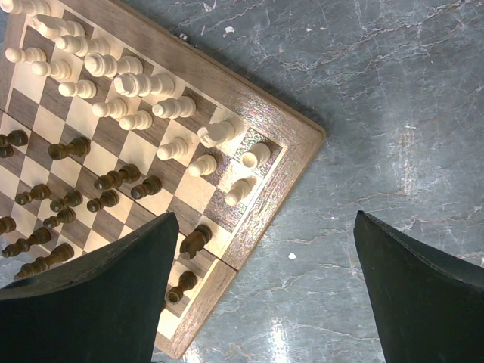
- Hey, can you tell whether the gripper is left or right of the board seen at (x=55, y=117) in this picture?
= right
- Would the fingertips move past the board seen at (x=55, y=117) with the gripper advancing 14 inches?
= yep
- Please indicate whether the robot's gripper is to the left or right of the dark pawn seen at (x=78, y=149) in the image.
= right
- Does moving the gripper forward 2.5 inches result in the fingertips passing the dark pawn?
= nope
